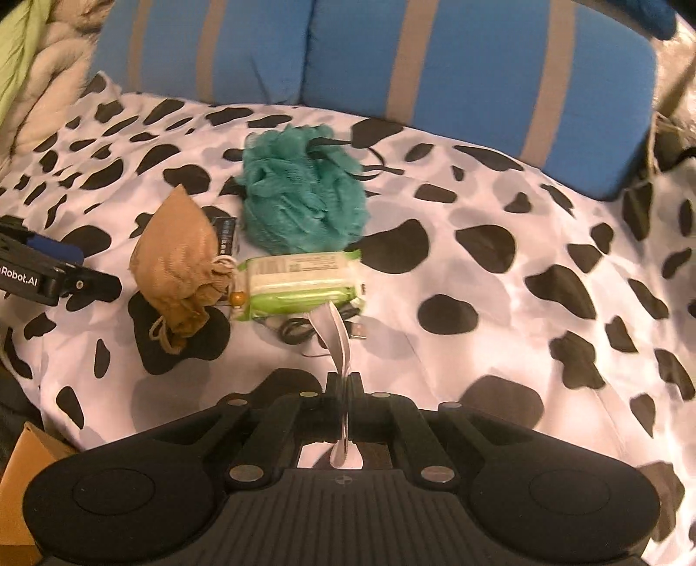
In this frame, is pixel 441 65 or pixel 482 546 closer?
pixel 482 546

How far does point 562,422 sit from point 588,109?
442 millimetres

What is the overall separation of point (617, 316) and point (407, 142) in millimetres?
369

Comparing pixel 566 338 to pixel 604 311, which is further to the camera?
pixel 604 311

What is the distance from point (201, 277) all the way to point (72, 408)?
0.18m

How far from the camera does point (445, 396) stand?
8.37 inches

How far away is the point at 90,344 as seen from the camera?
21.6 cm

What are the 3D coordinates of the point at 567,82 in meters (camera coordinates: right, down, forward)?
(0.325, -0.320, 0.307)

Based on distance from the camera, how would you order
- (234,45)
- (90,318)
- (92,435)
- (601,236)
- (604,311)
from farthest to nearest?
(234,45) → (601,236) → (604,311) → (90,318) → (92,435)

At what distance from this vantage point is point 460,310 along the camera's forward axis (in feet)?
0.81

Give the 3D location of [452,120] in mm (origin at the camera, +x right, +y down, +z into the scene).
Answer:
(166, -277, 422)

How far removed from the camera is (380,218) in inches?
12.98

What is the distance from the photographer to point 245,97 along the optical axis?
504mm

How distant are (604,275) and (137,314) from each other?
0.48 m

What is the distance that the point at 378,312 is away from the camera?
0.26 meters

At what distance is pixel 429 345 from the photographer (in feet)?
0.78

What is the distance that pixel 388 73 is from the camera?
0.41 m
